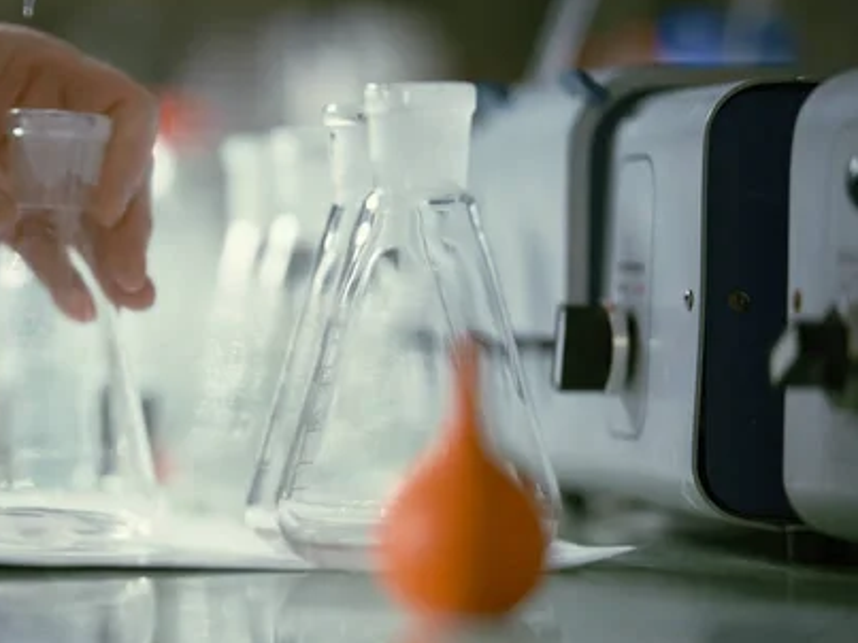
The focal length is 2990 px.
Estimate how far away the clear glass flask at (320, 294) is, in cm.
96.6
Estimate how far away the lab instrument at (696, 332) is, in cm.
96.3
